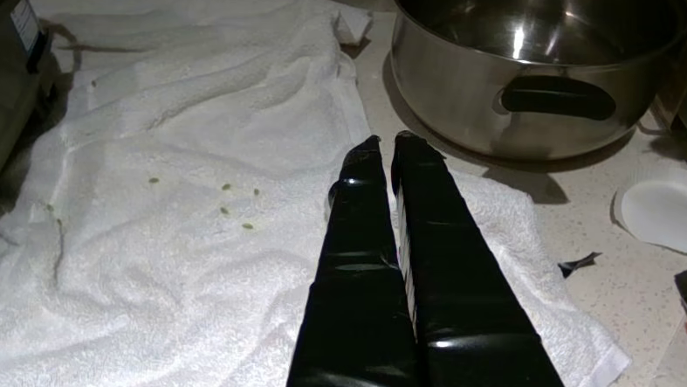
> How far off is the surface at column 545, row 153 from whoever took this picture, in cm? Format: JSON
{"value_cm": 46}
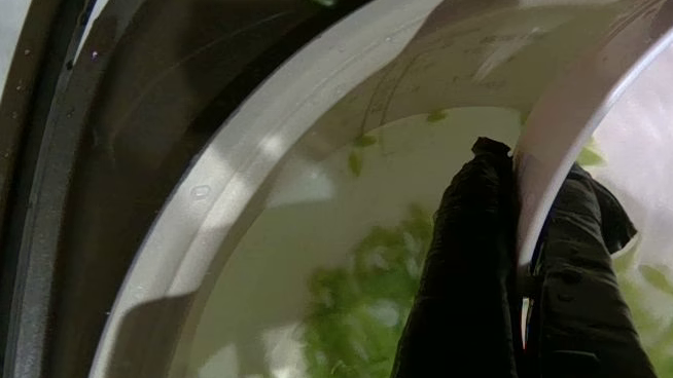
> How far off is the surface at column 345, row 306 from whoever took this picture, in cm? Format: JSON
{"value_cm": 24}
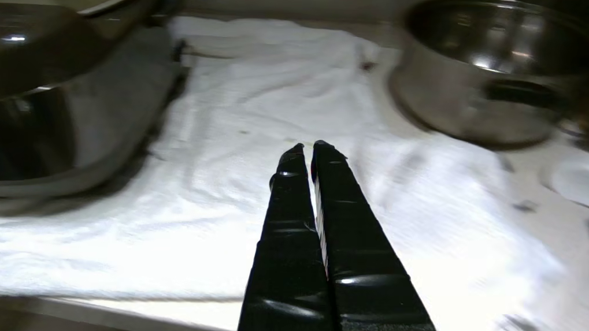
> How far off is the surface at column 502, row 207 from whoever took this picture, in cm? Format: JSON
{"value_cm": 34}
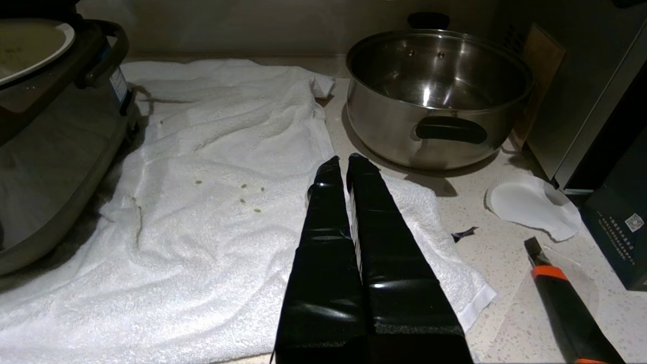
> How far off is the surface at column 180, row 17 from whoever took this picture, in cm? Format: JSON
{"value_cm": 65}
